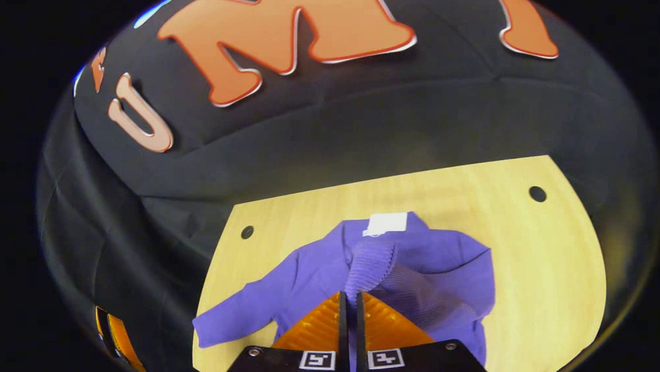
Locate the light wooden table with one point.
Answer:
(546, 258)

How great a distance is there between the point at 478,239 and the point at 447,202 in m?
0.13

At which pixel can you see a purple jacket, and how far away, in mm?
(441,265), 335 mm

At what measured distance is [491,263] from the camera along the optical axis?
0.28 meters

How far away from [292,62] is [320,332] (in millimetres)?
362

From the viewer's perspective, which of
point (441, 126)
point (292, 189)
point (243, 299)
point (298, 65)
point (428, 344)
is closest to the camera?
point (428, 344)

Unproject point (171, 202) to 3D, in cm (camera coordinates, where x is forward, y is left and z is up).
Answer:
(69.7, 66.6, -5.7)

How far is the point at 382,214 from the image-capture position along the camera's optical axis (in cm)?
47.9

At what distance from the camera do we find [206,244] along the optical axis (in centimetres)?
85.6

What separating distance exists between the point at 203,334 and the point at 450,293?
0.63 meters

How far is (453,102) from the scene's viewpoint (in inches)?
12.14

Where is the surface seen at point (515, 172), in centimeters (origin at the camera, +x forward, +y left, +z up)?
(41.2, -50.5, 6.0)

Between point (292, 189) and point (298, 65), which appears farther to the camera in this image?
point (292, 189)

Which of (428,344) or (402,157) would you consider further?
(402,157)

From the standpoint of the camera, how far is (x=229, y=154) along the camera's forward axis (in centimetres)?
48.5

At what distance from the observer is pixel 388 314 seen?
0.09 m

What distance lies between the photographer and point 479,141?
38.7 cm

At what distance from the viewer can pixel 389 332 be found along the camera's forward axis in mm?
75

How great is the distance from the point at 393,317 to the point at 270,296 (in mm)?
414
